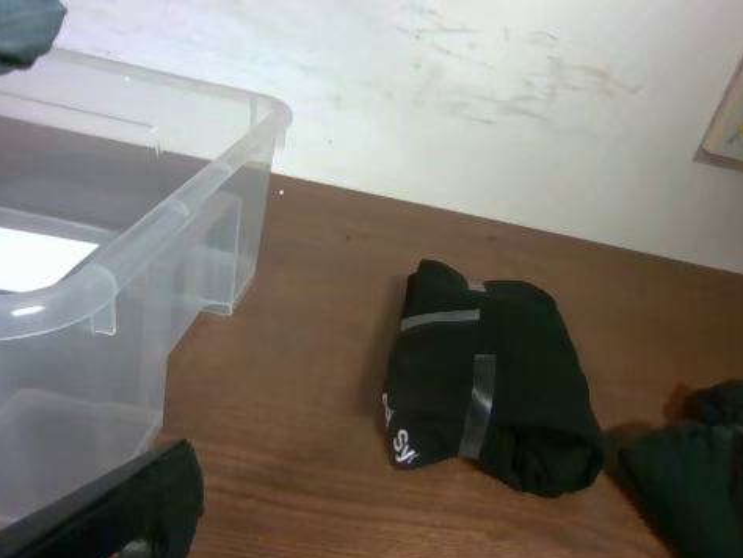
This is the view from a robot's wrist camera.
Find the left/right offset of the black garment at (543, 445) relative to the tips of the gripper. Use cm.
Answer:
5.6 centimetres right, more or less.
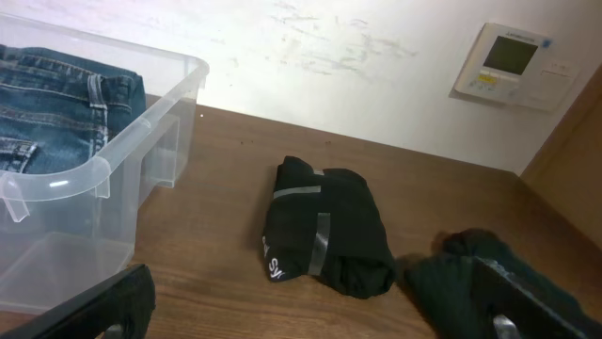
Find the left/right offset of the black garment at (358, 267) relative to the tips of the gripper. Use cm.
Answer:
5.6 centimetres right, more or less.
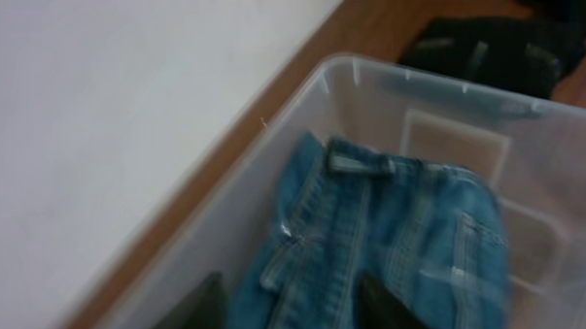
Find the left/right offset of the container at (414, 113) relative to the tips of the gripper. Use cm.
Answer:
12.5 centimetres right, more or less.
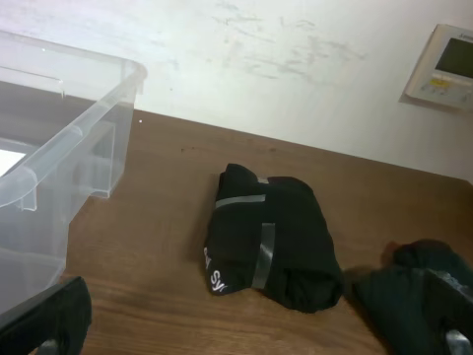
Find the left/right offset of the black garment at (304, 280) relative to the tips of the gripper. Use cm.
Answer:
5.6 centimetres right, more or less.
